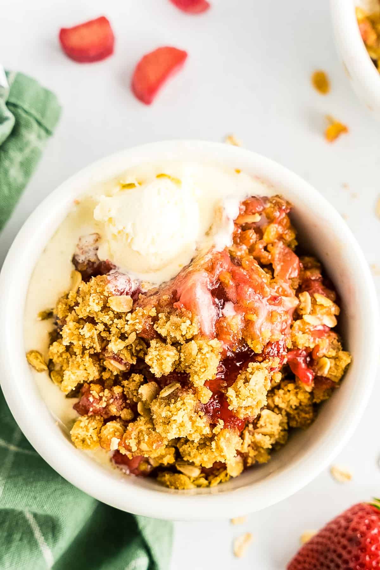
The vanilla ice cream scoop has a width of 3.1 centimeters.
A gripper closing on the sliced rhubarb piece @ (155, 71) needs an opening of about 1.1 centimeters.
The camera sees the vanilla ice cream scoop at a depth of 24.4 centimeters.
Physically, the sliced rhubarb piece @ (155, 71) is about 2.0 centimeters in length.
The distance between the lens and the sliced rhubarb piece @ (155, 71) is 28.8 centimeters.
